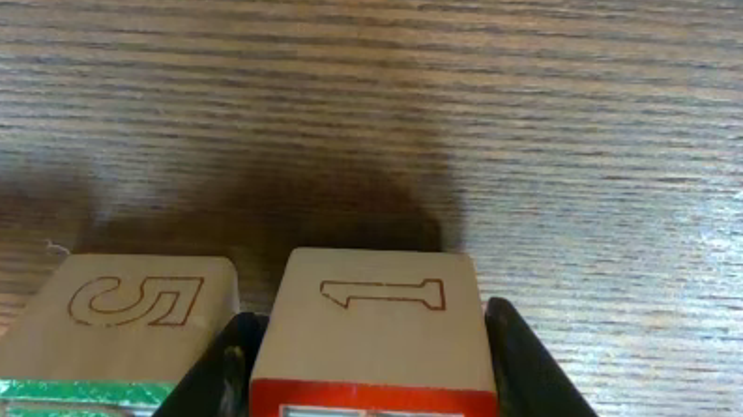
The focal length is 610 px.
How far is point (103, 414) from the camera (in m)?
0.08
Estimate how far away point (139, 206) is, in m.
0.10
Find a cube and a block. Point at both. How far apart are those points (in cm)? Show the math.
Cube: pixel (126, 315), depth ≈ 9.3 cm
Block: pixel (371, 384), depth ≈ 7.3 cm
Offset in the image plane ≈ 3.7 cm
Depth offset = 9.3 − 7.3 = 2.0 cm
Straight-line distance = √(offset in the image plane² + depth offset²) = √(3.7² + 2.0²) = 4.2 cm
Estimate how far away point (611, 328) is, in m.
0.11
